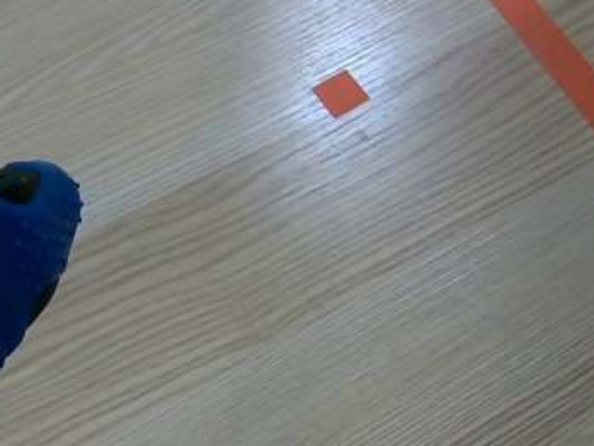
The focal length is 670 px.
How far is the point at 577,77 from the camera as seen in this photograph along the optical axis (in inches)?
12.25

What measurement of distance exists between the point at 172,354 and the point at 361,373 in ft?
0.259

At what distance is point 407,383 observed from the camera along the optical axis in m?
0.279

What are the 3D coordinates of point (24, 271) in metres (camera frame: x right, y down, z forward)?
(-0.040, 0.007, 0.098)

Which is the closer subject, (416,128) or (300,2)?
(416,128)

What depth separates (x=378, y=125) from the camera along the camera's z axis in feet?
1.017

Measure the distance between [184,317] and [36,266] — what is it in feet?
0.636

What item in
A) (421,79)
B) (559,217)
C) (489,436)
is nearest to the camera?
(489,436)

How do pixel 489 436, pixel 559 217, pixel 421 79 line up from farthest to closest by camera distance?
pixel 421 79, pixel 559 217, pixel 489 436

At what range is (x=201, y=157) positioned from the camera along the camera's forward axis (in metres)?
0.311

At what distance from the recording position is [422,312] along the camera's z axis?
286mm

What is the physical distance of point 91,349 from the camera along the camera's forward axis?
0.947 ft

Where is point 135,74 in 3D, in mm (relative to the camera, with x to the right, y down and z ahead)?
(-80, -74, 324)

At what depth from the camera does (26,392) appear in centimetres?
28.6

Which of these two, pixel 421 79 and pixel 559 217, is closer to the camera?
pixel 559 217

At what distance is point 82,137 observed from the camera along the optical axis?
316 mm

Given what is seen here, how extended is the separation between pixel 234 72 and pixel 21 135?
10.7 cm

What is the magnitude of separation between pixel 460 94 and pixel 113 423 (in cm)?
21.1

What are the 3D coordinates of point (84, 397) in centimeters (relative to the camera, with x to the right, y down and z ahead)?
(-8.8, 7.2, 28.4)

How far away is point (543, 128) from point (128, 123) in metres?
0.194

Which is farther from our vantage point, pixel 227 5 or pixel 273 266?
pixel 227 5

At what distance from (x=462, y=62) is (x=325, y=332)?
5.65 inches

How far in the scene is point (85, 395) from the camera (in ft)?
0.931
